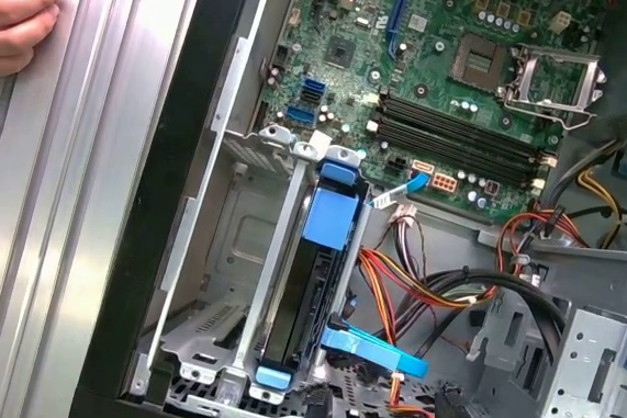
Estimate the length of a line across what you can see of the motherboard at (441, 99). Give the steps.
Real size: about 26.6 cm
Endpoints: (262, 99), (596, 99)
Size in pixels = 596 - 262 = 334 px
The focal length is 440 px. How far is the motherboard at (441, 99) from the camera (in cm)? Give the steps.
Distance from the camera = focal length * real size / size in pixels = 440 * 26.6 / 334 = 35.0 cm
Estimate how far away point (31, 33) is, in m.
0.329
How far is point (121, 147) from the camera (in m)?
0.363
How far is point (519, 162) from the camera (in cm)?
36.4
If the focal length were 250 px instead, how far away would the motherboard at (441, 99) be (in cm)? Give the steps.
Distance from the camera = focal length * real size / size in pixels = 250 * 26.6 / 334 = 19.9 cm
